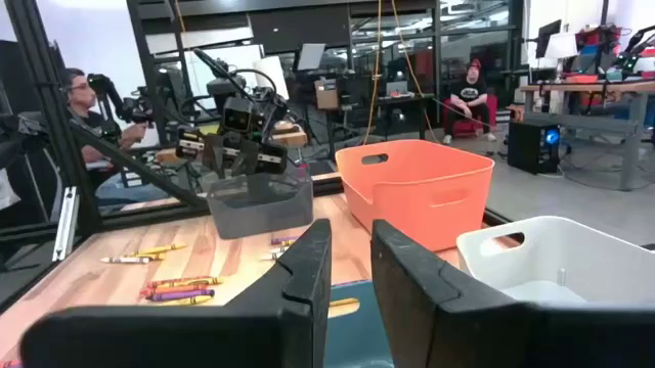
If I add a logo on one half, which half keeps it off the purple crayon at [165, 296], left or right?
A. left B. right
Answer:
B
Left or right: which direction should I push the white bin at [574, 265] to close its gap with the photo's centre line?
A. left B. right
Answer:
A
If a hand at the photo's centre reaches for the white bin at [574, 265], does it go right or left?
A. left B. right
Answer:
B
